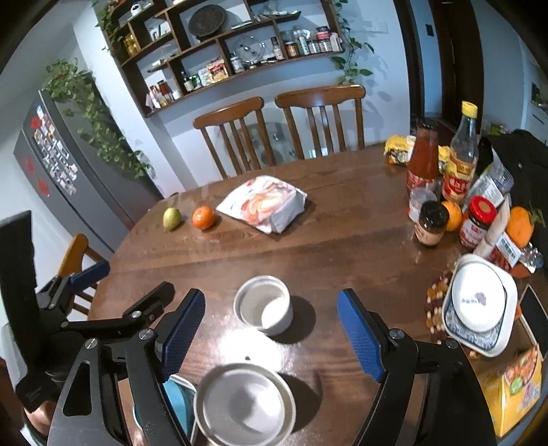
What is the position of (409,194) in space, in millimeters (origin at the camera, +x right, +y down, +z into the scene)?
(316, -94, 408)

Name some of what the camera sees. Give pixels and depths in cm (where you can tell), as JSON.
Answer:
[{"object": "grey fridge", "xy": [69, 168]}, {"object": "plate", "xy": [456, 333]}, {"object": "desk", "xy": [343, 240], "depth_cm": 39.7}]

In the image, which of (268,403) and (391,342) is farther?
(268,403)

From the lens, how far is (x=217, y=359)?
30.5 centimetres

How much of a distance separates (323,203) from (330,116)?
0.882 metres

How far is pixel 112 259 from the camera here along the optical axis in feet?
1.995

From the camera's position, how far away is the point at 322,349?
0.907ft

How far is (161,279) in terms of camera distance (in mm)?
468

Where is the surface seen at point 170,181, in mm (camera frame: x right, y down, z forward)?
(-781, -407, 1443)

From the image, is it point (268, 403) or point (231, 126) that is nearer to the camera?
point (268, 403)

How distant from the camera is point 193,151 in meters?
1.440

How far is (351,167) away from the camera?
21.21 inches

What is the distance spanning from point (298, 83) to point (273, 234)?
1.123 meters

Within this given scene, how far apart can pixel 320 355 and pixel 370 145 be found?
4.931 ft

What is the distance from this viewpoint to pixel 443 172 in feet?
1.314

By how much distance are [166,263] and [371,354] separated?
21.18 inches

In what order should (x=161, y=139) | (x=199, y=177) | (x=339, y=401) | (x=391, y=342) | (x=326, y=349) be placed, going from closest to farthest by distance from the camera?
1. (x=391, y=342)
2. (x=339, y=401)
3. (x=326, y=349)
4. (x=161, y=139)
5. (x=199, y=177)

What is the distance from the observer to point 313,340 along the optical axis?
0.290m
